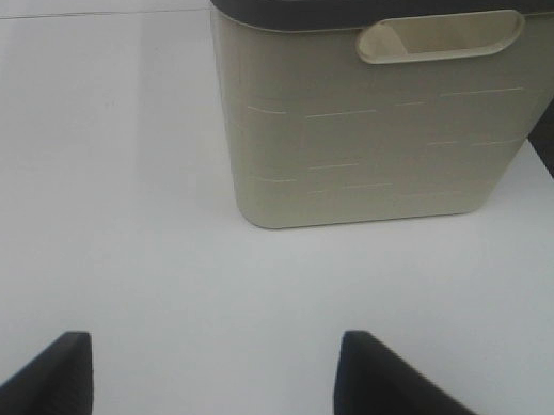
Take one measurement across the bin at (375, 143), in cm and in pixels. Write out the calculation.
True span ≈ 20.5 cm
Edges: (223, 112), (542, 112)
Span in pixels = 542 − 223 = 319 px
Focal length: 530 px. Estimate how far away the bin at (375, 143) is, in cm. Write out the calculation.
Distance from the camera = focal length × true span / span in pixels = 530 × 20.5 / 319 = 34.1 cm
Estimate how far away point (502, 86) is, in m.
0.323
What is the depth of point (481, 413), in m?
0.348
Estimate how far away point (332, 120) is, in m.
0.340
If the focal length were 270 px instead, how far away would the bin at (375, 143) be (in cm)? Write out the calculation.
Distance from the camera = focal length × true span / span in pixels = 270 × 20.5 / 319 = 17.4 cm
